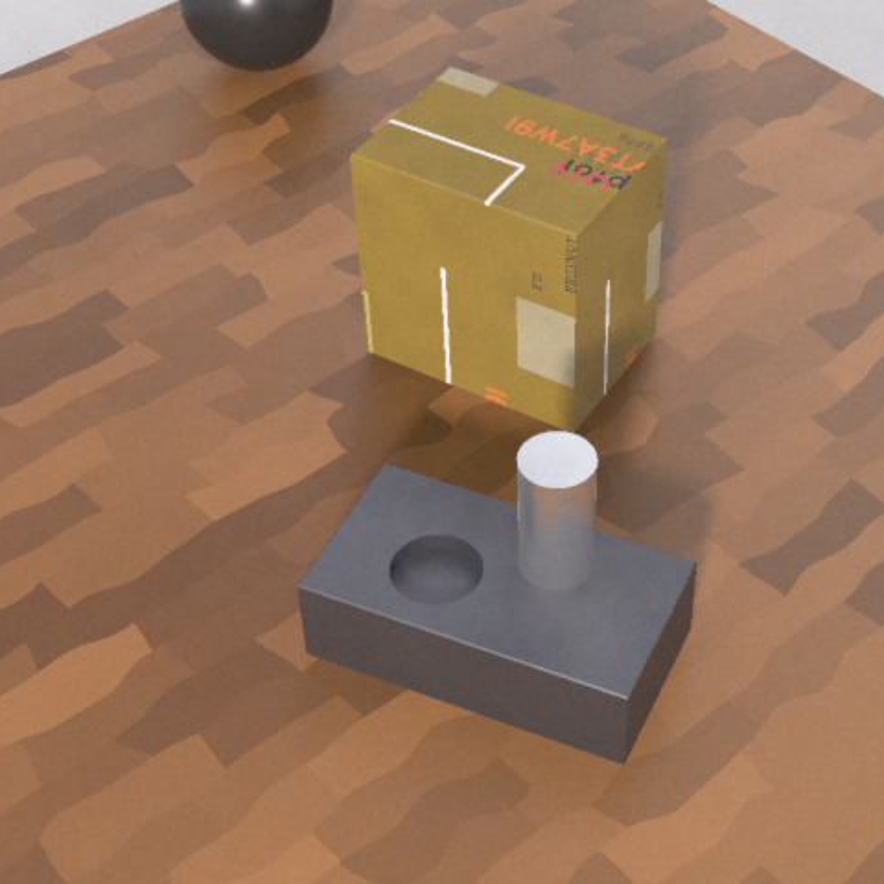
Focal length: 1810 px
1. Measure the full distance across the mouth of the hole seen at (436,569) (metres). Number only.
0.03
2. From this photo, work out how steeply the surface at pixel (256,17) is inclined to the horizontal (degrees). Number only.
78
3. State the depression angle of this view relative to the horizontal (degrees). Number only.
44
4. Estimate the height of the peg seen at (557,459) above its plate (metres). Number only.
0.04
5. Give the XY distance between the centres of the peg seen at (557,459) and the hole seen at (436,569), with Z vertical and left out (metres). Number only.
0.03
